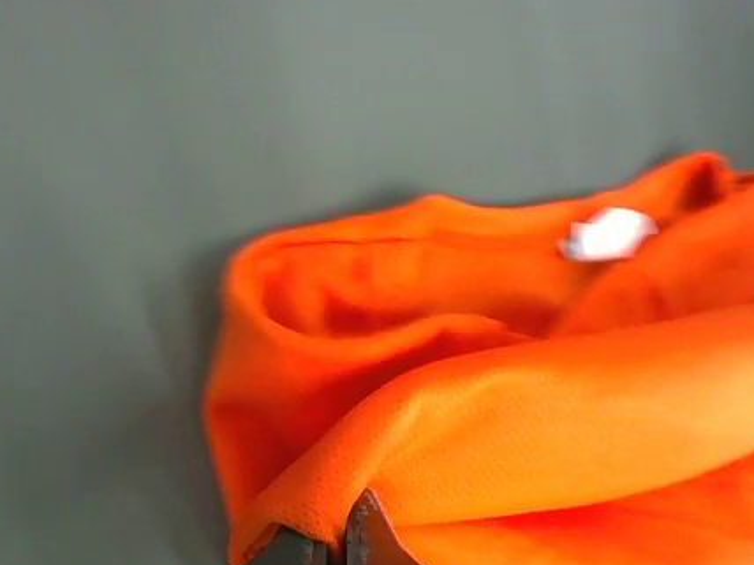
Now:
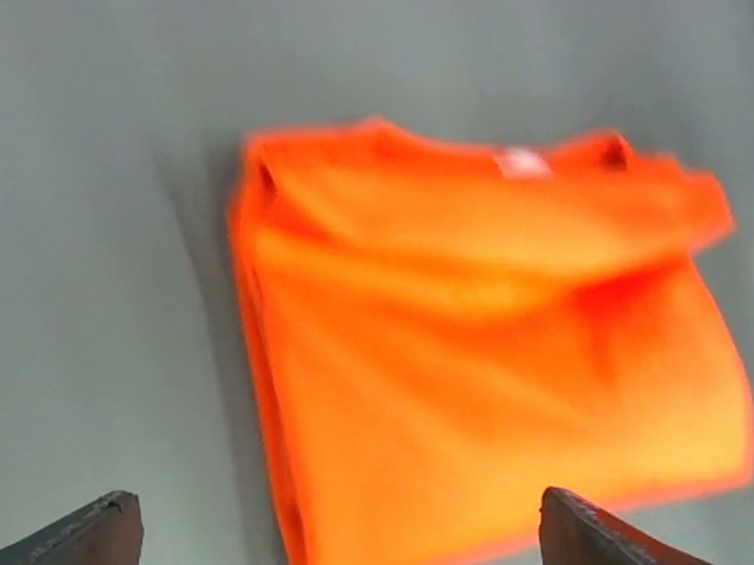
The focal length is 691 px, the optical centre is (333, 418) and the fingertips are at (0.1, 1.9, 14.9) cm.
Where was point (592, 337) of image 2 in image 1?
[719, 484]
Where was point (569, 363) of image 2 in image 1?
[703, 526]
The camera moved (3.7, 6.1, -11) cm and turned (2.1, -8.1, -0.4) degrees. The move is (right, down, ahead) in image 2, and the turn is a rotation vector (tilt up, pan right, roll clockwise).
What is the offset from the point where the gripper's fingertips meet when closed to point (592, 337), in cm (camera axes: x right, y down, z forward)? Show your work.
In image 1: (719, 484)
Lens distortion: small
Without the rotation = (719, 484) rotated by (-2.1, 8.1, 0.4) degrees = (861, 521)
Parallax in x = 861 - 592 = 269 px
Pixels from centre = 861 - 333 = 528 px
Depth = (focal length * move right - pixels from centre * move ahead) / parallax = (691 * 3.7 - 528 * (-11)) / 269 = (2556.7 - (-5808)) / 269 = 8364.7 / 269 = 31.1 cm
Right of the camera ≈ 11.8 cm
Down from the camera ≈ -3.7 cm
From the fingertips = (right, down, depth) - fingertips = (11.8, -3.7, 31.1) - (0.1, 1.9, 14.9) = (11.7, -5.6, 16.2) cm
Between the fingers? no
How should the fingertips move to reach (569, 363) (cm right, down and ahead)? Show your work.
In image 1: (703, 526)
Lens distortion: small
Without the rotation = (703, 526) rotated by (-2.1, 8.1, 0.4) degrees = (842, 567)
Parallax in x = 842 - 569 = 273 px
Pixels from centre = 842 - 333 = 509 px
Depth = (focal length * move right - pixels from centre * move ahead) / parallax = (691 * 3.7 - 509 * (-11)) / 273 = (2556.7 - (-5599)) / 273 = 8155.7 / 273 = 29.9 cm
Right of the camera = (x - centre x) * depth / focal length = (569 - 333) * 29.9 / 691 = 10.2 cm
Down from the camera = (y - centre y) * depth / focal length = (363 - 418) * 29.9 / 691 = -2.4 cm
From the fingertips = (right, down, depth) - fingertips = (10.2, -2.4, 29.9) - (0.1, 1.9, 14.9) = (10.1, -4.3, 15.0) cm
Between the fingers? no
